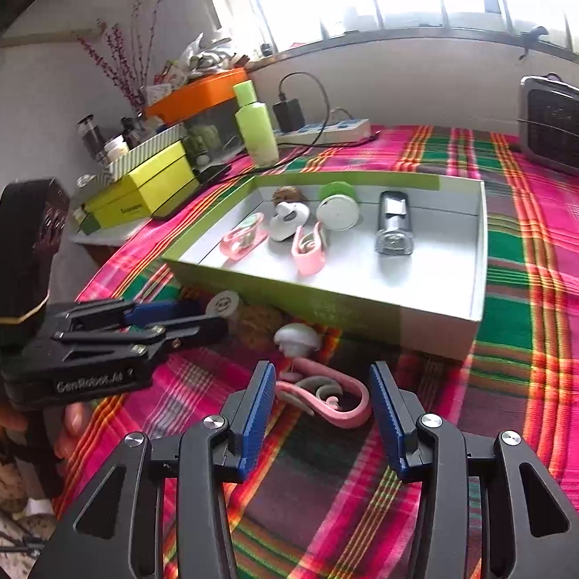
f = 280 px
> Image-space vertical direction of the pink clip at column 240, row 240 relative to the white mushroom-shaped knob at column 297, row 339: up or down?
Up.
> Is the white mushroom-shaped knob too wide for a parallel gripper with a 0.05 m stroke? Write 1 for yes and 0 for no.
0
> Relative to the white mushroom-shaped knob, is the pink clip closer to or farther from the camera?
Farther.
